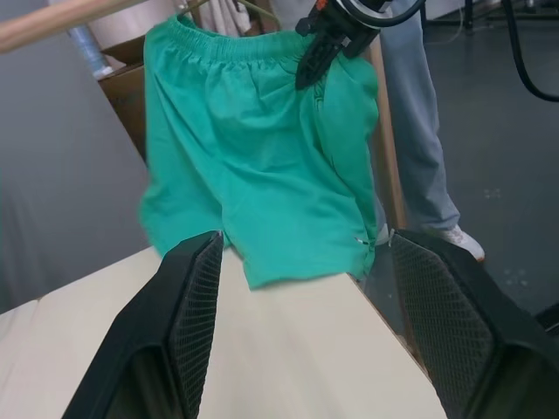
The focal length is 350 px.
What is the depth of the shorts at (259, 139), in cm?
41.1
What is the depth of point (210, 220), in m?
0.475
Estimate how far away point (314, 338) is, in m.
0.305
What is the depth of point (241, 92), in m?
0.423
